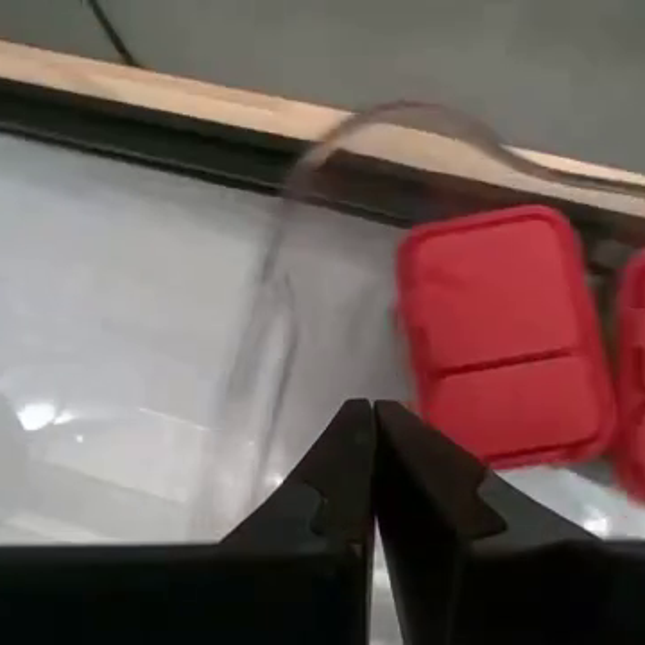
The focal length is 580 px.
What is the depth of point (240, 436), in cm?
23.3
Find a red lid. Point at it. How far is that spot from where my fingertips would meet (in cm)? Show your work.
Where the fingertips would meet: at (375, 424), depth ~ 10.9 cm
Red lid: at (497, 307), depth ~ 14.7 cm
Ahead = object depth - fingertip depth = 14.7 - 10.9 = 3.8 cm
Right of the fingertips ~ 3.5 cm
Down from the fingertips ~ -2.3 cm
Distance = sqrt(ahead**2 + right**2 + down**2) = sqrt(3.8**2 + 3.5**2 + (-2.3)**2) = 5.7 cm
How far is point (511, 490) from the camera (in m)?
0.07
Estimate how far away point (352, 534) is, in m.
0.06
